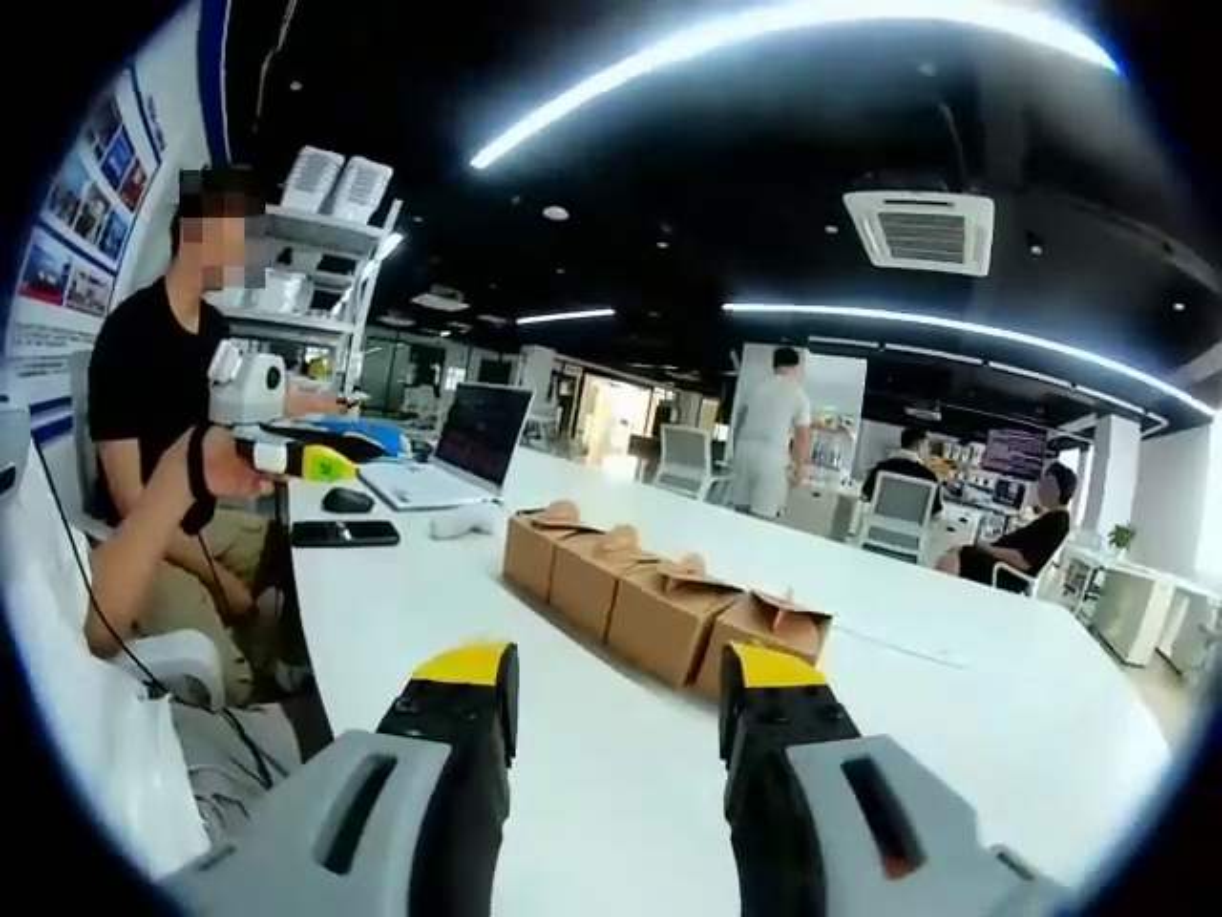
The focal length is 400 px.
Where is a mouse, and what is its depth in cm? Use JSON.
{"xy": [340, 497], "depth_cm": 57.5}
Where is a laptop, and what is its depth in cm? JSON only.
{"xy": [464, 472], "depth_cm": 92.8}
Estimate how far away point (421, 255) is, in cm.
400.5
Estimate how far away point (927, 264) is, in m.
1.884
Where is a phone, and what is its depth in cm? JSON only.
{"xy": [367, 533], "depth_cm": 50.0}
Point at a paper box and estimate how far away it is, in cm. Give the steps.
Location: (592, 558)
Endpoints: (564, 615), (625, 527)
Apparent size = √((625 − 564)² + (615 − 527)²) = 107 px
Real size ≈ 12.2 cm
Distance from the camera = focal length × real size ÷ apparent size = 400 × 12.2 ÷ 107 = 45.6 cm
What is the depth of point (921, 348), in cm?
391.7
